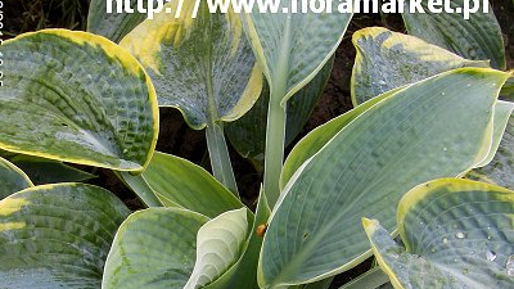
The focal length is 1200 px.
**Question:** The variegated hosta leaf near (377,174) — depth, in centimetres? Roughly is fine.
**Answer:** 76 centimetres

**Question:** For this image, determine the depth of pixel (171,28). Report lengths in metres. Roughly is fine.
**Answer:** 0.89 metres

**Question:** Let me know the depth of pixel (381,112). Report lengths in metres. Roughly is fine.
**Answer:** 0.75 metres

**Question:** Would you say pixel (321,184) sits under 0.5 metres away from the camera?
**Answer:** nope

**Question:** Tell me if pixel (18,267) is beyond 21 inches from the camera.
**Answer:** yep

